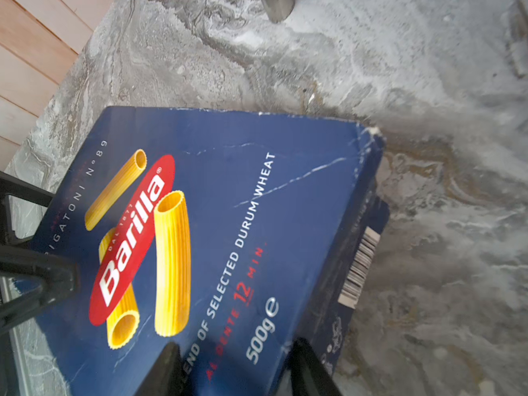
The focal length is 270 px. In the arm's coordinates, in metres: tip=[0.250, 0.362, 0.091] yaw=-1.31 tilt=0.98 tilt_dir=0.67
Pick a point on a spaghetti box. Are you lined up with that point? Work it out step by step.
Spaghetti box: pixel (218, 218)
Where the gripper would land, going straight down: (226, 355)
Gap right in the image ≈ -0.004 m
Gap up in the image ≈ 0.048 m
Image right, in the arm's axes = (cos(yaw), sin(yaw)) = (cos(-1.31), sin(-1.31)) = (0.258, -0.966)
Image up, in the arm's axes = (-sin(yaw), cos(yaw)) = (0.966, 0.258)
Move = gap right × image right + gap up × image up = -0.004 × (0.258, -0.966) + 0.048 × (0.966, 0.258) = (0.045, 0.016) m
Target = tip + move = (0.250, 0.362) + (0.045, 0.016) = (0.295, 0.378) m
Distance to move = √(0.045² + 0.016²) = 0.048 m
Lined up (within 0.02 m)? 0.048 ≥ 0.02, so no
